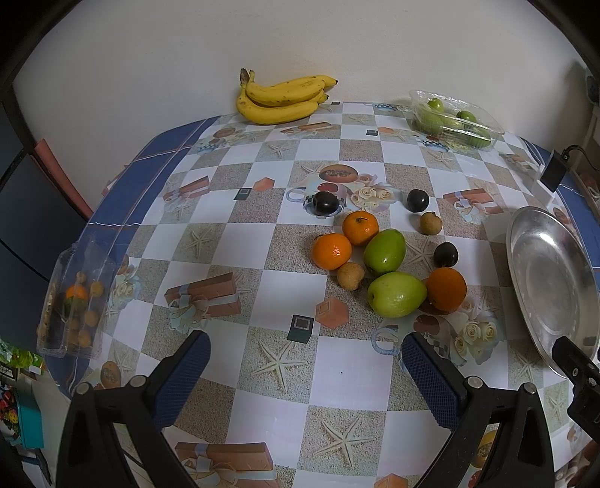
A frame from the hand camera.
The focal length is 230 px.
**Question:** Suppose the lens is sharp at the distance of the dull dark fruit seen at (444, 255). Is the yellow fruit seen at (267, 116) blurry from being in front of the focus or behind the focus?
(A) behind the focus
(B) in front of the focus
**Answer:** A

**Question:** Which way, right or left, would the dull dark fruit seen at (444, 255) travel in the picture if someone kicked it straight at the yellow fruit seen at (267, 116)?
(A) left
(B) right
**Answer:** A

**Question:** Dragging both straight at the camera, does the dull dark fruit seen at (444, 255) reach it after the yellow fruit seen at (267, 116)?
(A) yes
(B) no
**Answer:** B

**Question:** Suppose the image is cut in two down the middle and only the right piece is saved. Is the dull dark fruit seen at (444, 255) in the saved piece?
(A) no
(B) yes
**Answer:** B

